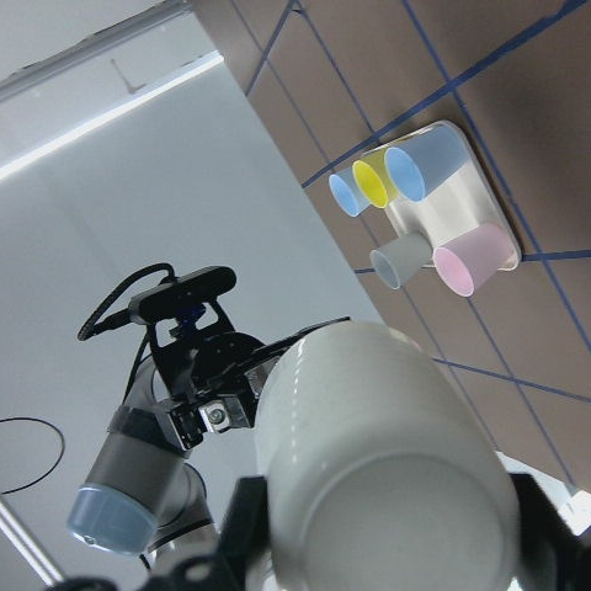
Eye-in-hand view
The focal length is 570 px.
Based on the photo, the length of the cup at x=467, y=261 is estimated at 4.0 inches.
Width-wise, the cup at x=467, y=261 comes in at 2.5 inches.
